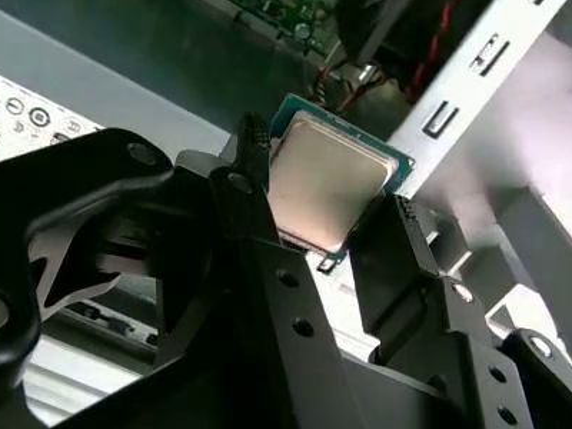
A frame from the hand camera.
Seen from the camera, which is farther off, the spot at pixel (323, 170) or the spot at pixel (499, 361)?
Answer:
The spot at pixel (323, 170).
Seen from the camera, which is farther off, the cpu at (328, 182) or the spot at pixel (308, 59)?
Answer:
The spot at pixel (308, 59).
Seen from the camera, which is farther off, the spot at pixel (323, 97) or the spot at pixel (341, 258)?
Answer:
The spot at pixel (323, 97).
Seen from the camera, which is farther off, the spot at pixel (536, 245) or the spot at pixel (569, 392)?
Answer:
The spot at pixel (536, 245).
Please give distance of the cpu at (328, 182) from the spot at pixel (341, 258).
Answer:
Approximately 2.4 cm.
